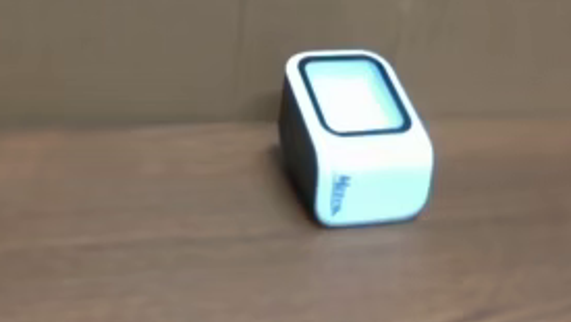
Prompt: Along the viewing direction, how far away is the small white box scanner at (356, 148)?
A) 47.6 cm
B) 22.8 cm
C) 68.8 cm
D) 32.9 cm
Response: A

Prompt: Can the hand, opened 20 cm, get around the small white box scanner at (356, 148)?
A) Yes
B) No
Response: A

